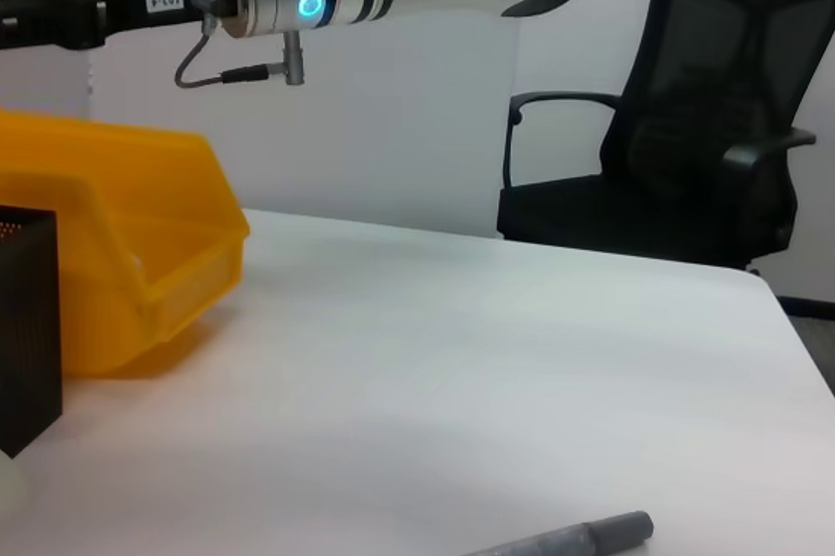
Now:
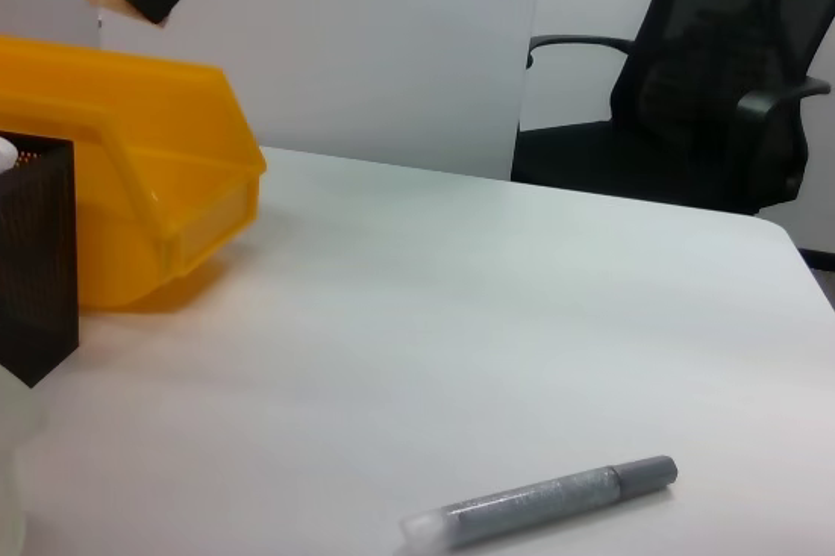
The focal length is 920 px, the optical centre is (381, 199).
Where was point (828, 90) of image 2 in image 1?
[813, 140]
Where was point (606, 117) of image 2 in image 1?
[597, 171]
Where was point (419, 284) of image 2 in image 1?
[402, 343]
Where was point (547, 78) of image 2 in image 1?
[537, 134]
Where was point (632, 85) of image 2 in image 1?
[621, 139]
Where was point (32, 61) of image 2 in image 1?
[20, 133]
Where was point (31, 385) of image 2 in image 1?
[12, 455]
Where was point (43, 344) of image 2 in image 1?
[25, 413]
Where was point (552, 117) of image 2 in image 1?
[543, 172]
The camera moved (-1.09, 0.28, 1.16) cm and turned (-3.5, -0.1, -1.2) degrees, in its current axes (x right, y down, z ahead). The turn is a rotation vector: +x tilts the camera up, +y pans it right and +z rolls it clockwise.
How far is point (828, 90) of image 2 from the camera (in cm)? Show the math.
In image 1: (813, 140)
Lens distortion: small
Corrected for the turn = (813, 140) rotated by (3.5, 0.1, 1.2) degrees = (819, 92)
Disparity in x = 819 - 828 = -9 px, too small to triangulate
Estimated depth ~ 183.8 cm
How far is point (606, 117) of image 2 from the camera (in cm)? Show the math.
In image 1: (597, 171)
Lens distortion: small
Corrected for the turn = (597, 171) rotated by (3.5, 0.1, 1.2) degrees = (601, 119)
Disparity in x = 601 - 606 = -5 px, too small to triangulate
Estimated depth ~ 260.3 cm
